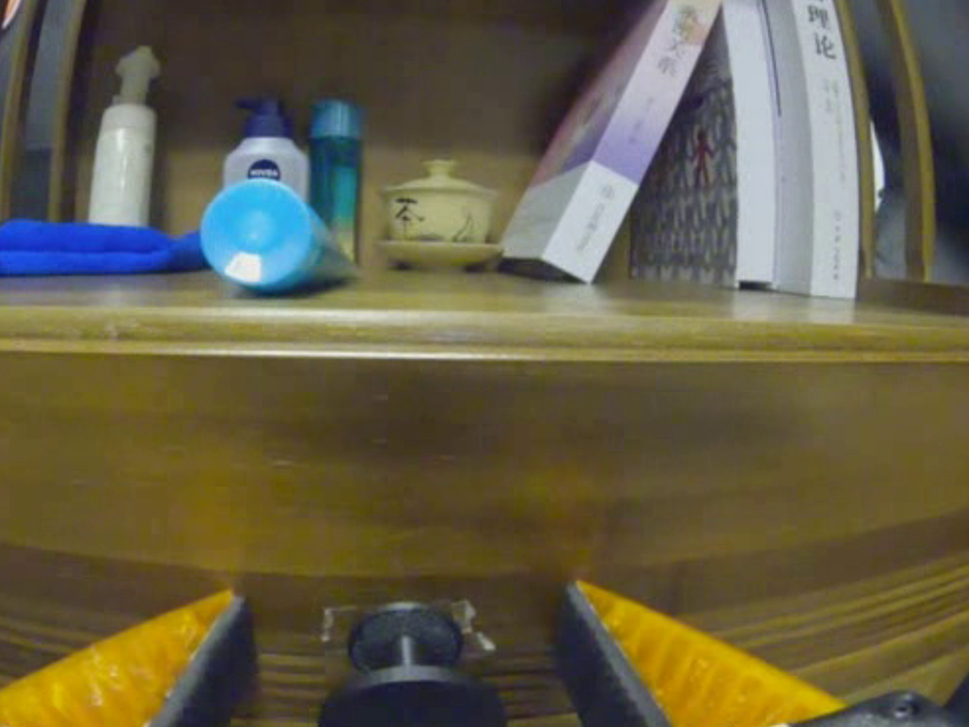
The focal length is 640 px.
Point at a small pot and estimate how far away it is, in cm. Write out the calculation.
Position in the image: (436, 203)
Opposite edges: (383, 200), (493, 200)
Size in pixels = 493 - 383 = 110 px
Real size ~ 7.1 cm
Depth = focal length * real size / size in pixels = 640 * 7.1 / 110 = 41.3 cm
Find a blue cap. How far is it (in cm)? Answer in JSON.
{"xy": [331, 115], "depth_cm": 42.8}
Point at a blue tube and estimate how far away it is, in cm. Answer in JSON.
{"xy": [270, 243], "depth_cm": 15.8}
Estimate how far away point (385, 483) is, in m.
0.133
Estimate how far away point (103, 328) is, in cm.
12.6
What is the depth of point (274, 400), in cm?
12.7
